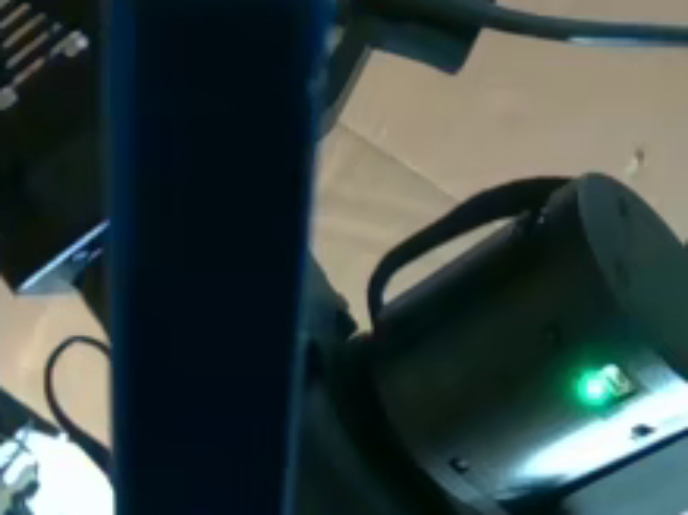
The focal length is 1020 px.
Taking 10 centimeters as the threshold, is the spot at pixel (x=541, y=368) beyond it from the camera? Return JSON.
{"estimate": true}
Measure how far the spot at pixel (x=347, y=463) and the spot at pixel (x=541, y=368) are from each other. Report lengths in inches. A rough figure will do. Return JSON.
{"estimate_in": 2}
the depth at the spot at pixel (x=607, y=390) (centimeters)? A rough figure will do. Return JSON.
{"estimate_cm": 21}
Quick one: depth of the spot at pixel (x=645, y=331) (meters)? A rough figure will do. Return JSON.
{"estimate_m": 0.21}
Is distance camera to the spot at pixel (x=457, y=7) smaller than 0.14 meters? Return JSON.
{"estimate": false}
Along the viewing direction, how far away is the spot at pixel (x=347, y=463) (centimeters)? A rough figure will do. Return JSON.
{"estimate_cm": 24}
